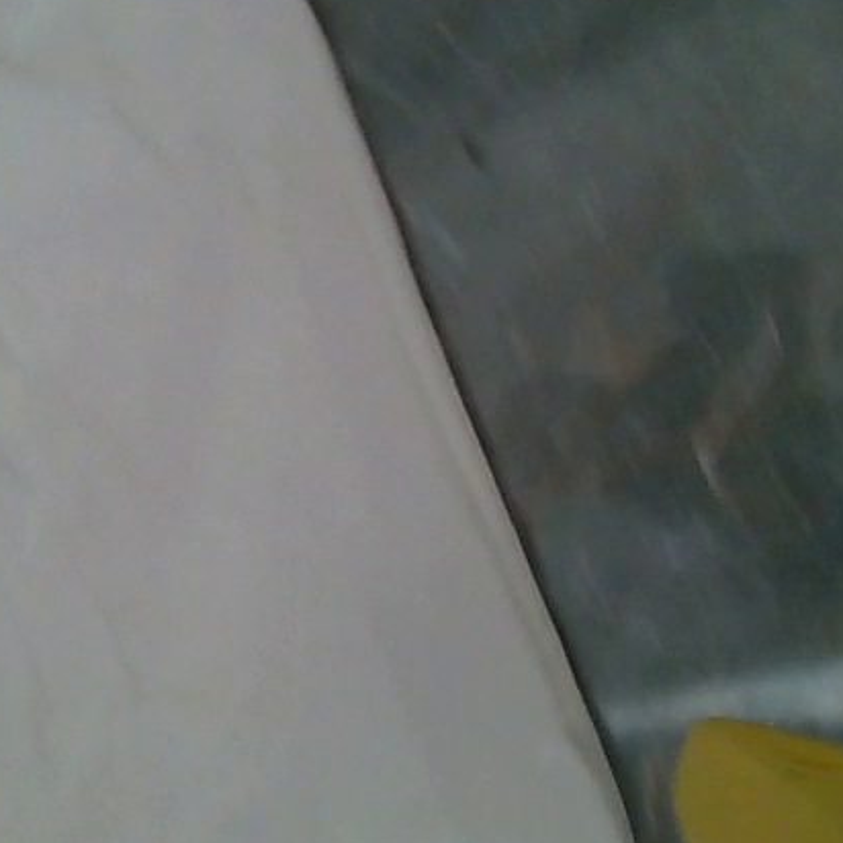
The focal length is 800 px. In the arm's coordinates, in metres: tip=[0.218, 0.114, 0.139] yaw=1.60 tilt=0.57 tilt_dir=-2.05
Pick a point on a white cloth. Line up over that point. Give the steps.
White cloth: at (60, 445)
Where the gripper would land: (552, 510)
Error right in the picture ≈ -0.164 m
Error up in the picture ≈ 0.004 m
Picture right, in the arm's axes = (cos(yaw), sin(yaw)) = (cos(1.60), sin(1.60)) = (-0.029, 1.000)
Picture up, in the arm's axes = (-sin(yaw), cos(yaw)) = (-1.000, -0.029)
Move = error right × picture right + error up × picture up = -0.164 × (-0.029, 1.000) + 0.004 × (-1.000, -0.029) = (0.001, -0.164) m
New position = tip + move = (0.218, 0.114) + (0.001, -0.164) = (0.219, -0.050) m
Length of the move = √(0.001² + (-0.164)²) = 0.164 m
Already lined up (within 0.02 m)? 0.164 ≥ 0.02, so no
